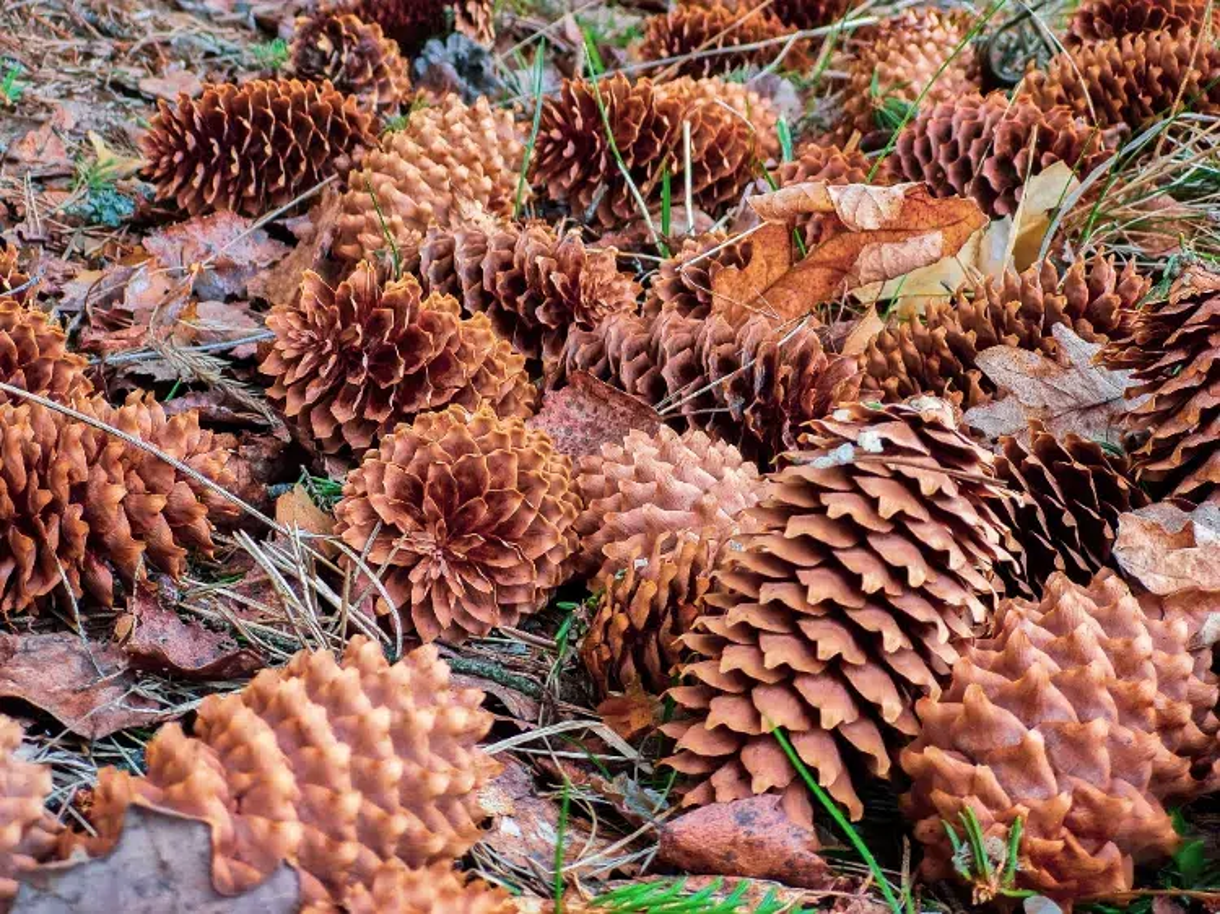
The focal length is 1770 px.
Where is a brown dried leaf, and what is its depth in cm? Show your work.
Position in the image: (744, 843)
Edge pixels: (661, 831), (825, 862)
Span in the image = sqrt((825 - 661)**2 + (862 - 831)**2) = 167 px
Actual span ~ 3.6 cm
Depth = focal length * actual span / span in the image = 1770 * 3.6 / 167 = 38.2 cm
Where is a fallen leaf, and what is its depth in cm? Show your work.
Position in the image: (1053, 391)
Edge pixels: (968, 410), (1141, 400)
Span in the image = sqrt((1141 - 968)**2 + (410 - 400)**2) = 173 px
Actual span ~ 4.6 cm
Depth = focal length * actual span / span in the image = 1770 * 4.6 / 173 = 47.1 cm
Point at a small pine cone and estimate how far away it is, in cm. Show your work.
Position in the image: (841, 604)
Edge pixels: (724, 799), (952, 418)
Span in the image = sqrt((952 - 724)**2 + (799 - 418)**2) = 444 px
Actual span ~ 9.8 cm
Depth = focal length * actual span / span in the image = 1770 * 9.8 / 444 = 39.1 cm
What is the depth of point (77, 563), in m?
0.422
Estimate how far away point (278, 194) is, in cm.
61.0
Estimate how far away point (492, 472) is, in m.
0.445
